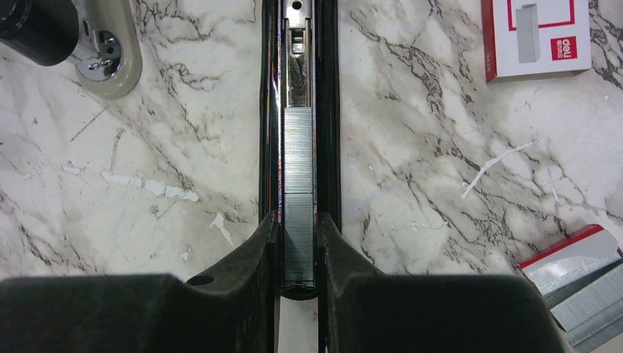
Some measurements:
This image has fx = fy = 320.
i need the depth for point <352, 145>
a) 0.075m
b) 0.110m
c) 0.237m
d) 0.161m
d

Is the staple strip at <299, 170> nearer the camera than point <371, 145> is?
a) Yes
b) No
a

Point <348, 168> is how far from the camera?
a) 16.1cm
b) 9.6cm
a

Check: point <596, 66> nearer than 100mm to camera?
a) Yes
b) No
b

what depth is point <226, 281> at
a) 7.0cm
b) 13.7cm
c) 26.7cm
a

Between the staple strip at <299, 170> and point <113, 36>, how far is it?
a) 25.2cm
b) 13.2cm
b

